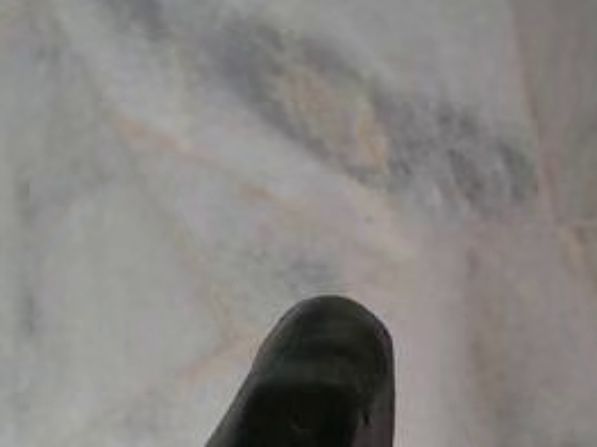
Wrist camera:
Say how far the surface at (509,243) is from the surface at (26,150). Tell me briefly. Roughly 36.0 centimetres.
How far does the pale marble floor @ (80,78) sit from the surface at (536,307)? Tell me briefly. About 37.4 centimetres, straight-line.
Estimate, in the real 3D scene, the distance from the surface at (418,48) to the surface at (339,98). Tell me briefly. The distance is about 6.7 centimetres.
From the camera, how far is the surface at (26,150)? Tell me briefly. Depth: 72.9 centimetres.
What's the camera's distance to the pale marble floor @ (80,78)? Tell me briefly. 72.9 centimetres.
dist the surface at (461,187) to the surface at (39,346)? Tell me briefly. Roughly 31.9 centimetres.
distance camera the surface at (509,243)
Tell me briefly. 62.8 centimetres or so.
